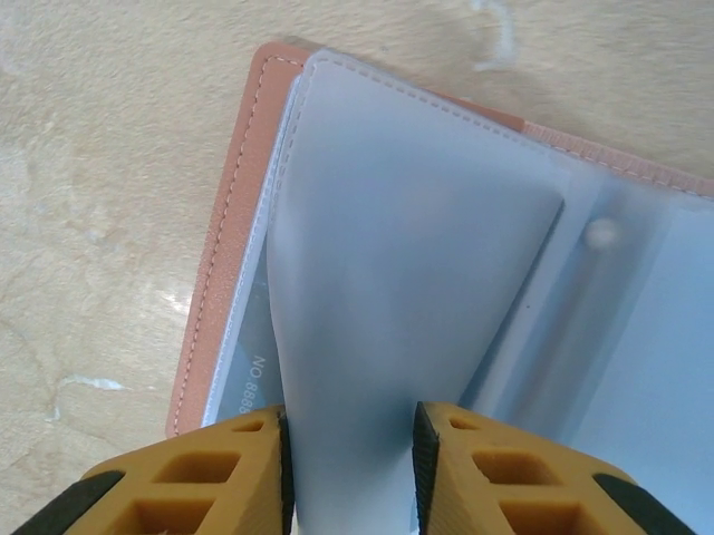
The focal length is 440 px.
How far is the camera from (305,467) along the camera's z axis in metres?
0.09

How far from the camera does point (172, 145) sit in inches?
4.16

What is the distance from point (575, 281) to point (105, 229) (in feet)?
0.37

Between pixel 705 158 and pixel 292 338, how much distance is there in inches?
3.59

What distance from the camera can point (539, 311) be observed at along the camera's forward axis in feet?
0.31

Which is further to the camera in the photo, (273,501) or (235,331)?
(235,331)

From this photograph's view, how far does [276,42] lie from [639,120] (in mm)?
78

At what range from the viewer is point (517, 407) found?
0.10 m

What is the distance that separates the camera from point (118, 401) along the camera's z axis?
0.12 metres

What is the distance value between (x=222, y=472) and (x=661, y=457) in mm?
88

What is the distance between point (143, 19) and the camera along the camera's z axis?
0.331 ft

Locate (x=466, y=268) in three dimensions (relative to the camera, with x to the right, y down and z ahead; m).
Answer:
(0.024, 0.001, 0.092)

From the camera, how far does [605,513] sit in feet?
0.18

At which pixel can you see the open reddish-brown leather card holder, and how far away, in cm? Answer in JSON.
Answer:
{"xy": [218, 290], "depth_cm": 11.0}

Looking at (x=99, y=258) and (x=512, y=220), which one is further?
(x=99, y=258)

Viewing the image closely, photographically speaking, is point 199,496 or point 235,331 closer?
point 199,496

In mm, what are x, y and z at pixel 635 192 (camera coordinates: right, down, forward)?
(55, -14, 85)

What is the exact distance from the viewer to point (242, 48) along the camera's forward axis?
0.322 ft
